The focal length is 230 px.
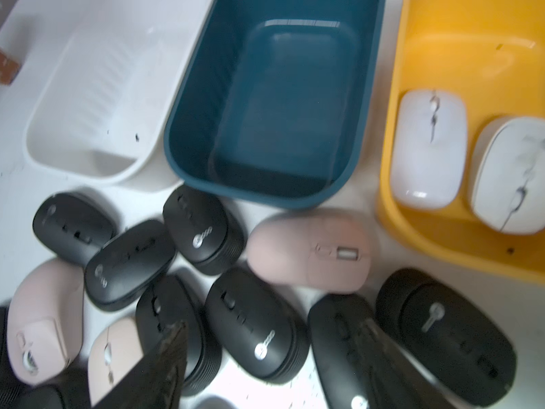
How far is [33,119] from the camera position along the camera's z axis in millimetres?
234

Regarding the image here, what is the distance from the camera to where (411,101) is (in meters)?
0.21

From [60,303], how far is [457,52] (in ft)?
1.53

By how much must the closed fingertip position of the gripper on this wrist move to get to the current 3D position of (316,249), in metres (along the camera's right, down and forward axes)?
(0.034, -0.016, 0.088)

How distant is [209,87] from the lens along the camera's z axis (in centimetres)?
24.2

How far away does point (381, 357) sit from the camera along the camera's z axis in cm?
7.5

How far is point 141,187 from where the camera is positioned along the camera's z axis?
0.23 m

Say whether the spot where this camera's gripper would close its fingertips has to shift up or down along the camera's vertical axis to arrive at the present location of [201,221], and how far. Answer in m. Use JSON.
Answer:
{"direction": "up", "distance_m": 0.035}

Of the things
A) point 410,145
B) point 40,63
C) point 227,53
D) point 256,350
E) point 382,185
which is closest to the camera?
point 382,185

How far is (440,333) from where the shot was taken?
161 millimetres

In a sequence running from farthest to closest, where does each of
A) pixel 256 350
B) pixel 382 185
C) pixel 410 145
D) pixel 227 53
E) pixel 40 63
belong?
1. pixel 40 63
2. pixel 227 53
3. pixel 410 145
4. pixel 256 350
5. pixel 382 185

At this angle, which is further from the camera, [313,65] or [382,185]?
[313,65]

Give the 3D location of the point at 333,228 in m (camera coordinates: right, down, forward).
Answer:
(0.050, 0.018, 0.188)

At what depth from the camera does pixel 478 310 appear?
0.17 metres

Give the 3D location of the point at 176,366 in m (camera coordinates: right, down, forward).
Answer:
(-0.035, 0.055, 0.085)

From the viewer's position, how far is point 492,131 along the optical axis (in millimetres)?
195

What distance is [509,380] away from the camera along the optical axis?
0.16 meters

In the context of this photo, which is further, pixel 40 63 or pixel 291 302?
pixel 40 63

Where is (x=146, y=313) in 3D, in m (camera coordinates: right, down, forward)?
(-0.114, 0.092, 0.209)

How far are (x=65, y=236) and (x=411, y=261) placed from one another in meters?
0.34

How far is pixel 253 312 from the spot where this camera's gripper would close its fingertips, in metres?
0.10

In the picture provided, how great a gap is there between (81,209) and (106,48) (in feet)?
0.63

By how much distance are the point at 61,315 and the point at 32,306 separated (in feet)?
0.08

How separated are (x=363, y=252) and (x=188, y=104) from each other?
20.1cm

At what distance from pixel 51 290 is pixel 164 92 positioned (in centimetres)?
23.6

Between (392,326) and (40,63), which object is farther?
(40,63)

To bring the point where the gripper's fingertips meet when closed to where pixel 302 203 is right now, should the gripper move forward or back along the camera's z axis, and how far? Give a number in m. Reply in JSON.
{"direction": "forward", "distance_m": 0.067}
